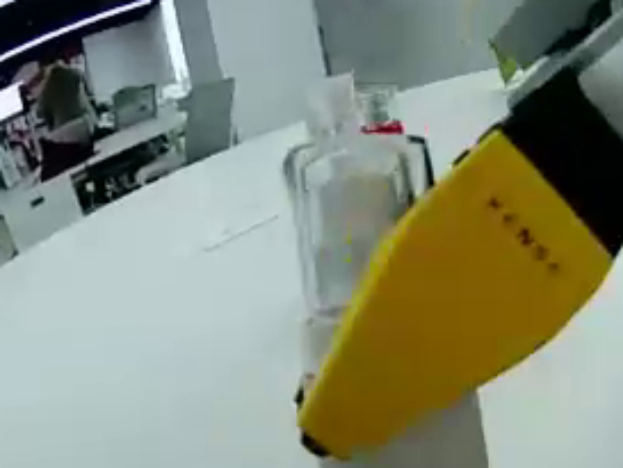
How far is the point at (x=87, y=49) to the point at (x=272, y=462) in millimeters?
Roughly 5829 millimetres.

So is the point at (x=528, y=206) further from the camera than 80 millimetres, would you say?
Nope.

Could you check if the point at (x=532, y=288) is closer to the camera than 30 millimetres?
Nope.

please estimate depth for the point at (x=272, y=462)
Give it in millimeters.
Roughly 283 millimetres.

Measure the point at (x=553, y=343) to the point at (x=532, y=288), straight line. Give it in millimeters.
Roughly 293 millimetres.

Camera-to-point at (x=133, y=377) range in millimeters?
Roughly 414 millimetres.

